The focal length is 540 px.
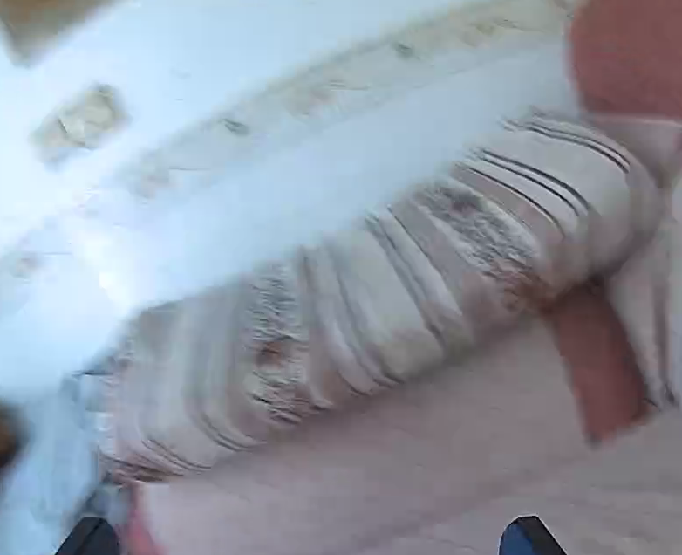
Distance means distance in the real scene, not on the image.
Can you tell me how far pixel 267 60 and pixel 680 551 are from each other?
0.796 metres

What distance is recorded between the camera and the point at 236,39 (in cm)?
72.3

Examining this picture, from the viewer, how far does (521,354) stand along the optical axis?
70.7cm

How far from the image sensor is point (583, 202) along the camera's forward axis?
1.885 ft

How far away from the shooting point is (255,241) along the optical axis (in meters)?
0.802

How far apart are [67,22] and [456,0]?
587mm

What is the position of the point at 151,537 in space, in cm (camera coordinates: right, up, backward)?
(-29.2, -39.5, -72.0)

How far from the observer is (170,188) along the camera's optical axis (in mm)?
773

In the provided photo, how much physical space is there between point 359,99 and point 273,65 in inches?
5.25

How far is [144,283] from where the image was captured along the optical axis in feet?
2.667

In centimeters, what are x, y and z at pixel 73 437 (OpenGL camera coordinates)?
(-45.3, -26.0, -79.9)

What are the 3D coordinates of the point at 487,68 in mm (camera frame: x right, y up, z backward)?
(219, 316, -738)

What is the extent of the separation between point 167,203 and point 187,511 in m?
0.465

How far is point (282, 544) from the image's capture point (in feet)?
2.205

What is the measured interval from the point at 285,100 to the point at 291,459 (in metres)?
0.510

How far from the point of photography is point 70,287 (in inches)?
32.30

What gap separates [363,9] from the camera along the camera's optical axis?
0.717 metres

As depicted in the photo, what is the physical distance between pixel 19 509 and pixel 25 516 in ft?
0.078
